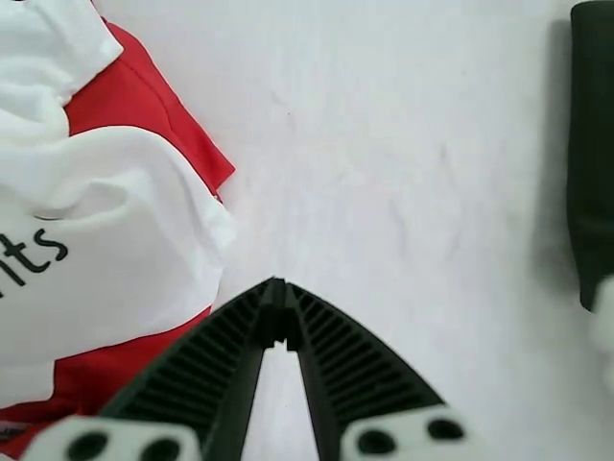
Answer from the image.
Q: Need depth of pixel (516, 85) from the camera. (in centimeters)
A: It's about 21.2 cm away.
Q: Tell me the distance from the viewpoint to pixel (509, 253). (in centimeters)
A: It's about 20.9 cm away.
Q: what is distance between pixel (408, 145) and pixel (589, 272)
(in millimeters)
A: Approximately 101 mm.
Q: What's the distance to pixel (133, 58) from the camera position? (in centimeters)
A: 19.7 cm.
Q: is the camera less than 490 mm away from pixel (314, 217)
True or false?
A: true
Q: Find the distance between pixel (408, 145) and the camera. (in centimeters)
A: Roughly 21.5 cm.
